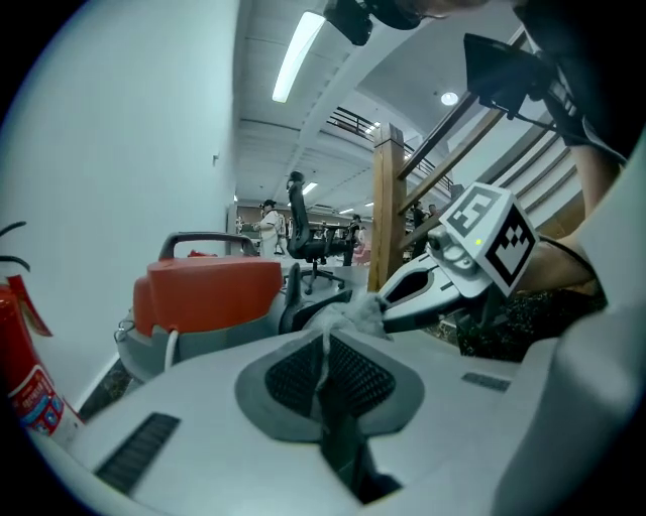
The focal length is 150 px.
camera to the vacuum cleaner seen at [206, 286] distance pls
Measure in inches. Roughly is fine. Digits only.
4
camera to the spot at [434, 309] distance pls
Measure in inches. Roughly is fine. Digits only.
5
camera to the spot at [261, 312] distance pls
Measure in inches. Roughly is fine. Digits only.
6
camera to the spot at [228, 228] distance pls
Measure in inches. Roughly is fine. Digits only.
82
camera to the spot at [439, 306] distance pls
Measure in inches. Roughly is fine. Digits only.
5
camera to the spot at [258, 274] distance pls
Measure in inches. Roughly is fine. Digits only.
6
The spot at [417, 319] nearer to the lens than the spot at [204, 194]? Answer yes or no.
Yes.
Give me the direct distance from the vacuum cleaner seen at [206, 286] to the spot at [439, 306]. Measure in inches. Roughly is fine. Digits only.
8
